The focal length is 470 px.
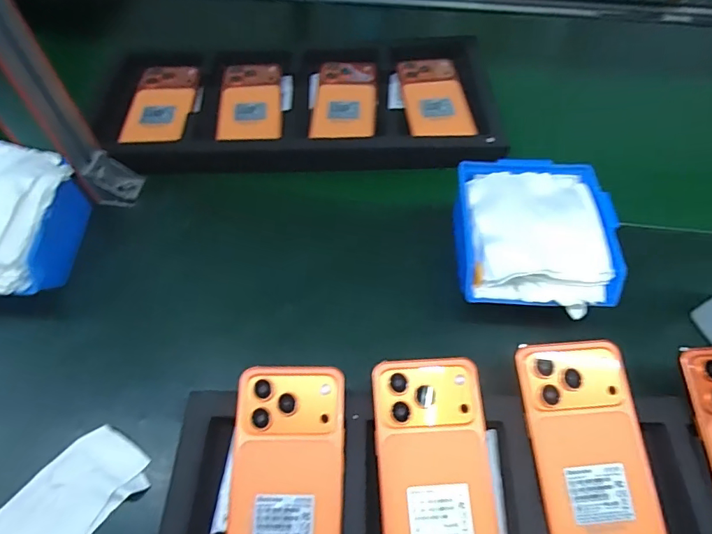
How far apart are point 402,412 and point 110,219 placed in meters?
0.357

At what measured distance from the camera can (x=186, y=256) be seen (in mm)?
439

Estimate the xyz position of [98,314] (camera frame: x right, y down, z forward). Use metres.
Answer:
(-0.231, 0.043, 0.419)

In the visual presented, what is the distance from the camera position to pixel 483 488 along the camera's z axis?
1.057ft

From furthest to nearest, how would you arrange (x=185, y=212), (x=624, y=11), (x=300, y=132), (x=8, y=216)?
(x=624, y=11) > (x=300, y=132) > (x=185, y=212) > (x=8, y=216)

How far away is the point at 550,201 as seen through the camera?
400 millimetres

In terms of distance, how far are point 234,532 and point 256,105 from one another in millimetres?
457

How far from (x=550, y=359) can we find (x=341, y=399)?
15.8cm

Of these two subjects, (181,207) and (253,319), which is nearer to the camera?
(253,319)

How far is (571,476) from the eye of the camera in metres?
0.322

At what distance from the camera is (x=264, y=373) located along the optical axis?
349 mm

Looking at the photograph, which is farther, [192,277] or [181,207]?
[181,207]

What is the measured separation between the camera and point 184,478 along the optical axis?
0.327 meters

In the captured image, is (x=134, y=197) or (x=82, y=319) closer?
(x=82, y=319)

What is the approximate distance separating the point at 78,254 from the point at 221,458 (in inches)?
9.92

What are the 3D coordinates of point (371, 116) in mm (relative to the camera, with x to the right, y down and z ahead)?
(18, -180, 556)

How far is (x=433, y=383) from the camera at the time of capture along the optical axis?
344 mm

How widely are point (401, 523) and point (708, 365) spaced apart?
251 millimetres

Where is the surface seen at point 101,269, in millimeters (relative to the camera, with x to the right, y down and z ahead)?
(-238, 2, 435)

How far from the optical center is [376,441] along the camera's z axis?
0.332m

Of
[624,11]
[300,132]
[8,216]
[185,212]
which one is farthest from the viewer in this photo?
[624,11]

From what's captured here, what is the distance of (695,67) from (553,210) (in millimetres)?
503

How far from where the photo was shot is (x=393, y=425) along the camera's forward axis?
335mm
